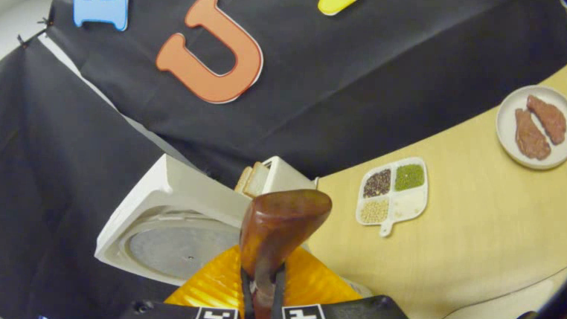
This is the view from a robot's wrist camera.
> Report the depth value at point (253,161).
78.5 cm
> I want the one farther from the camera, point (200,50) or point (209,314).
Point (200,50)
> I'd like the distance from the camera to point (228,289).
8.9 cm
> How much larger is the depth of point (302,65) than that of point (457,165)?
14.8 cm
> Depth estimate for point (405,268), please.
34.0 cm
